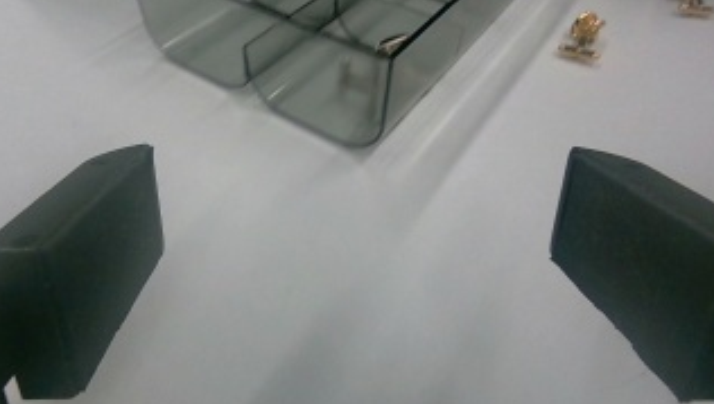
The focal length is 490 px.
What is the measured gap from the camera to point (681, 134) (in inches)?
7.85

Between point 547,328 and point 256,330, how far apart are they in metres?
0.081

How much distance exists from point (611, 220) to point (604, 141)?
0.411ft

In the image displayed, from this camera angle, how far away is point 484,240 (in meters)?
0.161

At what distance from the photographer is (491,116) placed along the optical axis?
7.91 inches

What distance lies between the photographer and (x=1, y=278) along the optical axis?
2.43 inches

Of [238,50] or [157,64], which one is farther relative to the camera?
[157,64]

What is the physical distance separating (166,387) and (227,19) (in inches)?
4.87

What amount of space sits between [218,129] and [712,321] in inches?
6.41

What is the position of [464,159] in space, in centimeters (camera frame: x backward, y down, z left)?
(-18.4, -1.6, -3.9)

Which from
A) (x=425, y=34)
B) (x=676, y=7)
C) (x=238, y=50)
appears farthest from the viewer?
(x=676, y=7)

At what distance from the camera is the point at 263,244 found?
0.155m

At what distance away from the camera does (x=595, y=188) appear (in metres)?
0.087

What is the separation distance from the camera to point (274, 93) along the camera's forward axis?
18.6cm

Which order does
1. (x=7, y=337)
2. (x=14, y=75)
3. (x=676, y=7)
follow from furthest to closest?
(x=676, y=7) > (x=14, y=75) > (x=7, y=337)

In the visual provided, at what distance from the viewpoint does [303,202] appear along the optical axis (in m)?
0.167

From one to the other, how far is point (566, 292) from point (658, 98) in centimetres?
11.6

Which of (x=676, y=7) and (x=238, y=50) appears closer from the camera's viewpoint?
(x=238, y=50)

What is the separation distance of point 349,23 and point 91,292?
18.6 centimetres

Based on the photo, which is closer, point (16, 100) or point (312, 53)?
point (312, 53)

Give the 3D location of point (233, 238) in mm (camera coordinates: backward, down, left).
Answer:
(-156, 12, 40)

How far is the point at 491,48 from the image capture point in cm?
23.2

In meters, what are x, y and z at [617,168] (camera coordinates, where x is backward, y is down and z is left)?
(-0.086, -0.006, -0.044)
